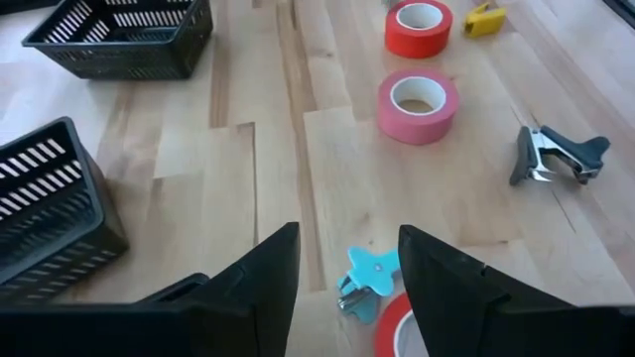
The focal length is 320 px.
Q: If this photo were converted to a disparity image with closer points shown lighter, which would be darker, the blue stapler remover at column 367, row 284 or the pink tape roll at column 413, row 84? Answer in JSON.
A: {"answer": "the pink tape roll"}
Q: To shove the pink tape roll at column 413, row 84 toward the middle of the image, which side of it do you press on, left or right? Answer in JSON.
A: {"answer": "right"}
